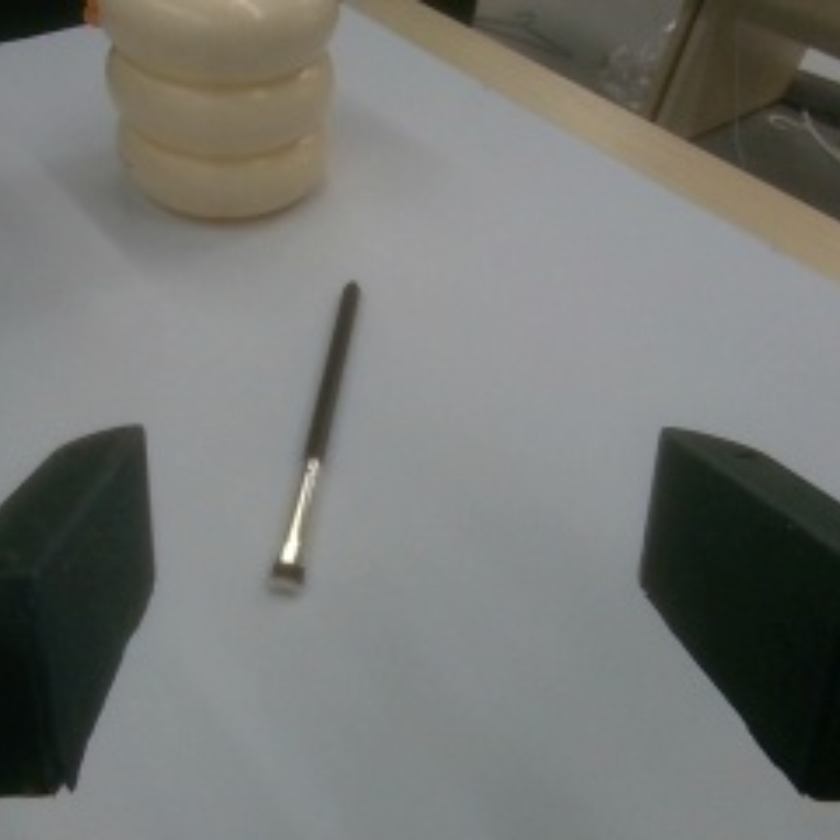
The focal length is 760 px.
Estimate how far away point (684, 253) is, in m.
0.37
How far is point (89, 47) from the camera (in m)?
0.47
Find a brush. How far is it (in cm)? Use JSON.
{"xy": [320, 435], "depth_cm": 27.3}
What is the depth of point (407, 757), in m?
0.21
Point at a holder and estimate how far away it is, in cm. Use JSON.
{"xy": [225, 106], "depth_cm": 31.4}
